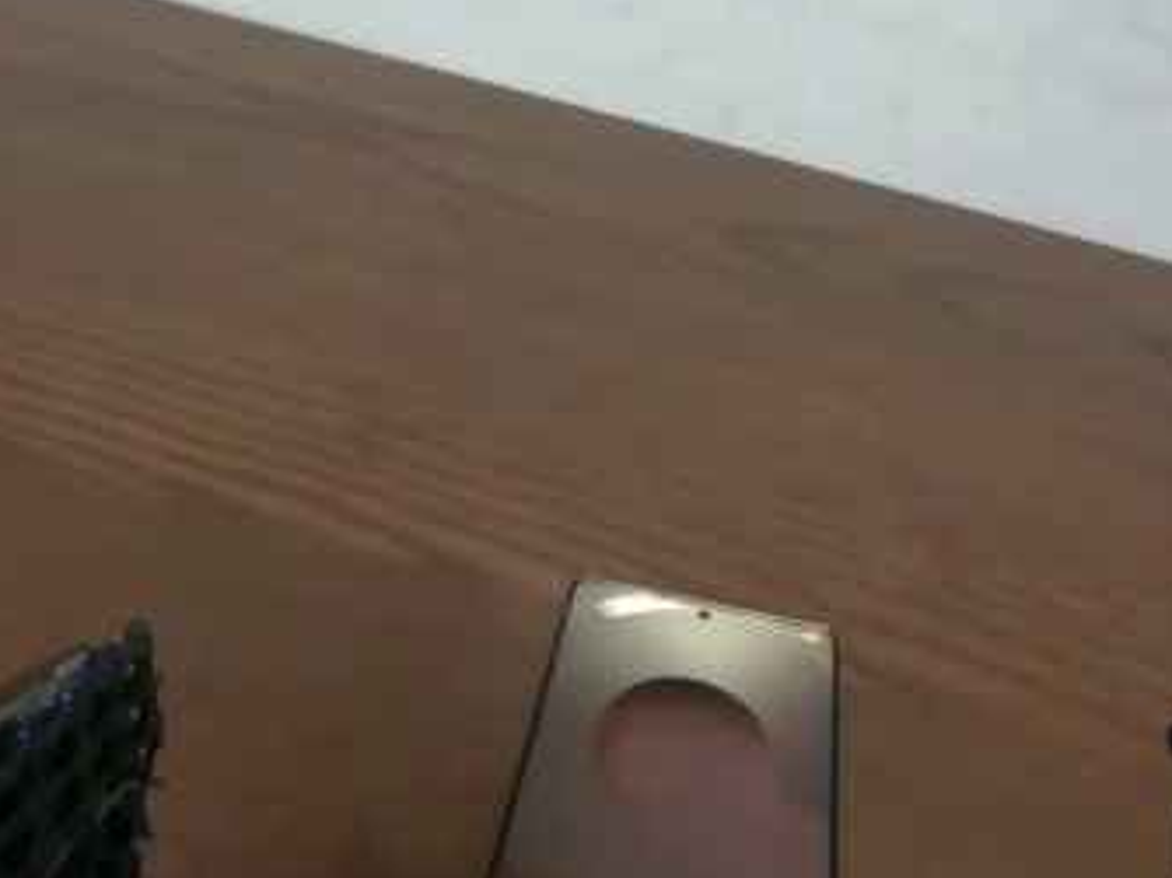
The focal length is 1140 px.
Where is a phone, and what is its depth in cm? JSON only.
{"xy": [669, 827], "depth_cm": 26.8}
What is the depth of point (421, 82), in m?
0.599
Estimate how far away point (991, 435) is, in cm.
43.8
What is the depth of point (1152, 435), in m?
0.464
